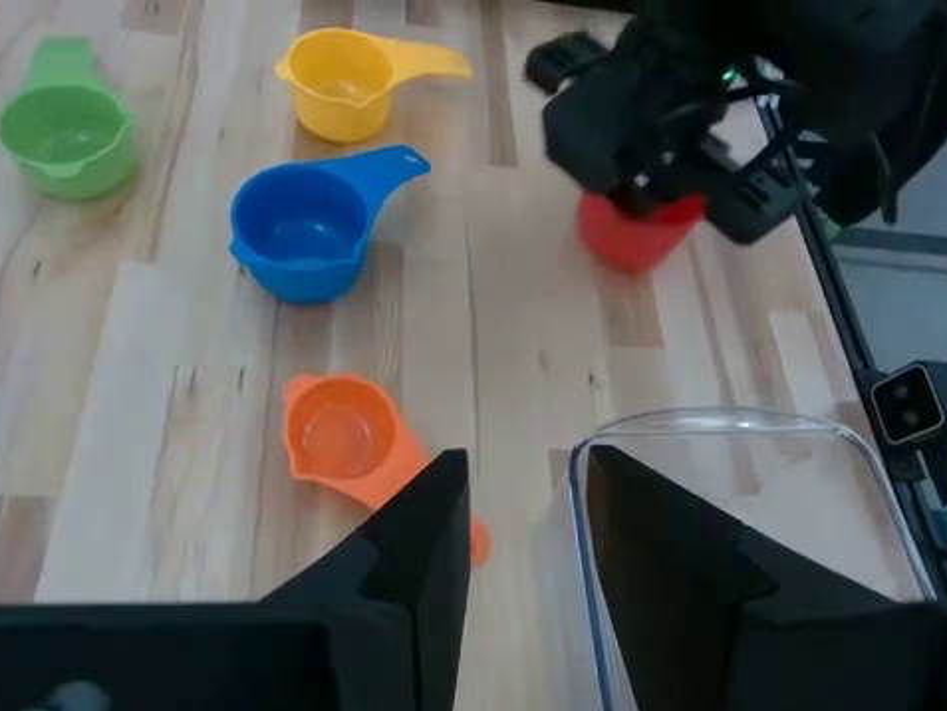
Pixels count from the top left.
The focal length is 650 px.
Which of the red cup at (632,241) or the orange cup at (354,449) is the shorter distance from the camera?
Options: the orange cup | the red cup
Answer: the orange cup
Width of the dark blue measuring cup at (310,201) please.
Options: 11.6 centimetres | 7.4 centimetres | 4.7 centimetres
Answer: 7.4 centimetres
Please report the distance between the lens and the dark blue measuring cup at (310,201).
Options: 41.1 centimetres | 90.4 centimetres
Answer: 41.1 centimetres
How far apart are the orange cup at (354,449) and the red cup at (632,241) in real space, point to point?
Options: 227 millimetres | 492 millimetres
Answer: 227 millimetres
